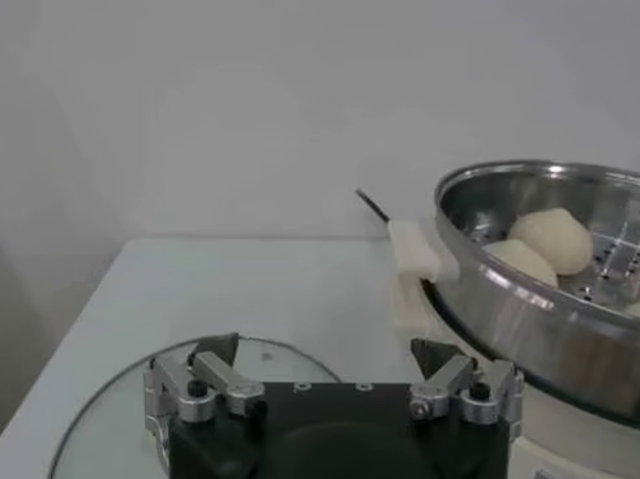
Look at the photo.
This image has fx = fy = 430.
1. What's the range from the camera to pixel (615, 423)?
A. 155 millimeters
B. 265 millimeters
B
2. How far is the steamer seen at (536, 332) from where the picture was taken?
A. 276 millimeters
B. 1186 millimeters
C. 572 millimeters
D. 2457 millimeters
A
3. Relative to pixel (529, 380), how far back does pixel (8, 410) sit?
A. 568 millimeters
B. 373 millimeters
A
4. Give me the depth of pixel (283, 175).
A. 195 millimeters
B. 359 millimeters
C. 663 millimeters
C
5. Pixel (492, 214) and pixel (525, 258): which one is nearer to the camera?
A. pixel (492, 214)
B. pixel (525, 258)
B
6. Estimate the camera's range to pixel (321, 126).
A. 1330 millimeters
B. 630 millimeters
B
7. Estimate the true distance between the steamer seen at (536, 332) and pixel (492, 214).
A. 201 millimeters
B. 129 millimeters
A
